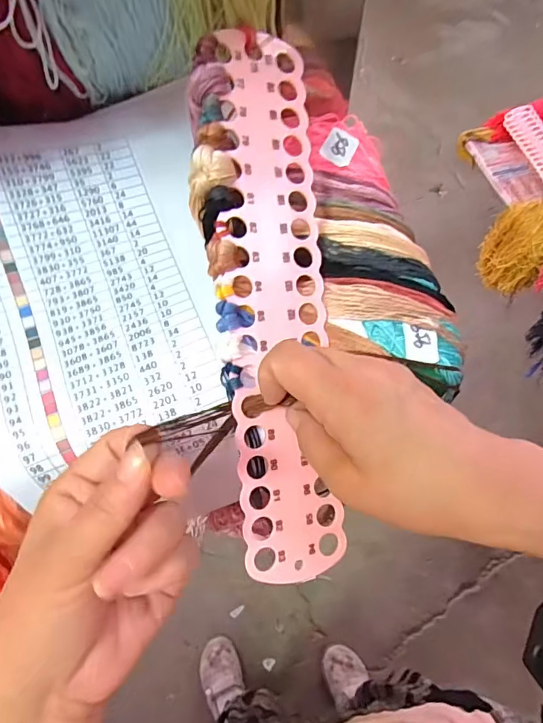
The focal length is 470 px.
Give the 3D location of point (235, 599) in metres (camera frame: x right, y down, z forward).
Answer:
(-0.086, 0.565, 1.116)

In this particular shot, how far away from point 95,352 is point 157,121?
162 mm

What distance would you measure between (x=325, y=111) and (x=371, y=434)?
236 millimetres

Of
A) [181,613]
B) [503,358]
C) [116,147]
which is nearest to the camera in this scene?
[116,147]

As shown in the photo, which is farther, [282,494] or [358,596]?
[358,596]

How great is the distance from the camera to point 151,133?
0.31 m

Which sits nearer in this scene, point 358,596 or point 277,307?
point 277,307

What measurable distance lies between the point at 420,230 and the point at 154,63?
1.58 meters

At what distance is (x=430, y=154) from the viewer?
1667 mm

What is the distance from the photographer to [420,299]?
263 millimetres

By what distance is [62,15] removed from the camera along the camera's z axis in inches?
8.87

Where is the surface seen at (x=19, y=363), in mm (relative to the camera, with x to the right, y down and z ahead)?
(-140, 1, 262)

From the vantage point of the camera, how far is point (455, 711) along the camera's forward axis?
1.222ft

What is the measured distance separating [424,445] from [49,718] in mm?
175

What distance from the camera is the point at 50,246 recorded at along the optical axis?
28.3 centimetres

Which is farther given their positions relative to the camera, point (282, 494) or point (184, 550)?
point (282, 494)

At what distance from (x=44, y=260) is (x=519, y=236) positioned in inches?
33.52

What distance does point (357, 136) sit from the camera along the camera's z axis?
0.32 meters

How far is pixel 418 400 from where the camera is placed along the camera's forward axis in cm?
19.6

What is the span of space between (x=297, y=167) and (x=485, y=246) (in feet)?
2.72

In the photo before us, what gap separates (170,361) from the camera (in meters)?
0.26

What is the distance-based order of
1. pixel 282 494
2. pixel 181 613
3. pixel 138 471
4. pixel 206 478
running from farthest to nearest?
1. pixel 181 613
2. pixel 206 478
3. pixel 282 494
4. pixel 138 471

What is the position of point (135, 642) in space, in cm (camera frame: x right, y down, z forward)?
(-5.6, 11.6, 19.3)
